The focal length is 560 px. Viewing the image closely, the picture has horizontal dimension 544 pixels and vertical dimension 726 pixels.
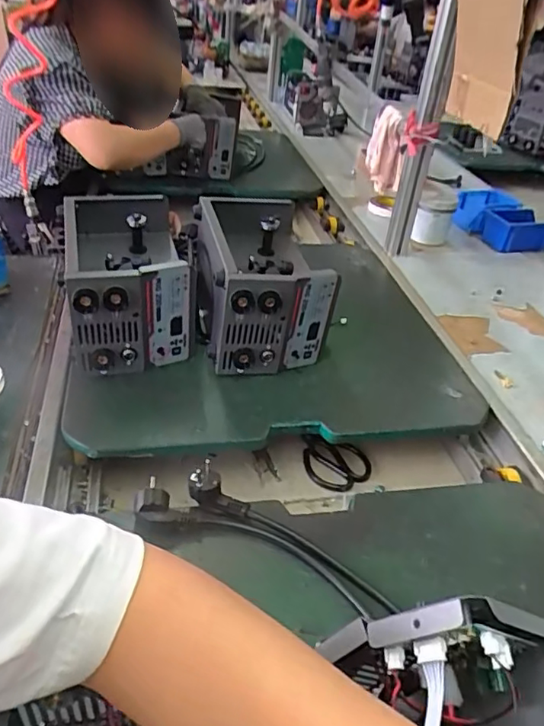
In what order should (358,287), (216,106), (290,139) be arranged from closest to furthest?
1. (358,287)
2. (216,106)
3. (290,139)

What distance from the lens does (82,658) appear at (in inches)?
11.10

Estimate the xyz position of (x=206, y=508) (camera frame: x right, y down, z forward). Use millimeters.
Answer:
(-72, 160, 617)

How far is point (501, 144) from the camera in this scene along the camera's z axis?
6.573ft

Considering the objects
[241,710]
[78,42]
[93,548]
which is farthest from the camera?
[78,42]

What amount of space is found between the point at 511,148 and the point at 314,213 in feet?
3.25

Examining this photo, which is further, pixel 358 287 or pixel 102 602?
pixel 358 287

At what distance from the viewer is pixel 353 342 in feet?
3.10

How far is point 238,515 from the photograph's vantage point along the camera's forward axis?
61.1cm

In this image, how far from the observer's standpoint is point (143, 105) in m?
1.24

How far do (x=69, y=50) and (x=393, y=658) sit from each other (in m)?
1.28

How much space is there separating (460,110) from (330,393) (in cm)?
62.2

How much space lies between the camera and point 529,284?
113.3 cm

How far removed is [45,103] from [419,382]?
0.94m

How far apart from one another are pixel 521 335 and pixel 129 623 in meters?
0.95

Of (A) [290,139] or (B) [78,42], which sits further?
(A) [290,139]

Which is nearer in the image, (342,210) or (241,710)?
(241,710)

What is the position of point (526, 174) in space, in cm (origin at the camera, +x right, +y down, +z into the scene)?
(86.0, -63.8, 189.6)

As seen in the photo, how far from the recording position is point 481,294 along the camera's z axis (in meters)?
1.10

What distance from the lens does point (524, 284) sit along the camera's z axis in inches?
44.44

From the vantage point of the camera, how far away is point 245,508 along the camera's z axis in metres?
0.61

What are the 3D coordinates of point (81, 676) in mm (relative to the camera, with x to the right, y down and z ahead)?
(-98, 161, 288)

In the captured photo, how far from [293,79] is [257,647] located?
2102mm
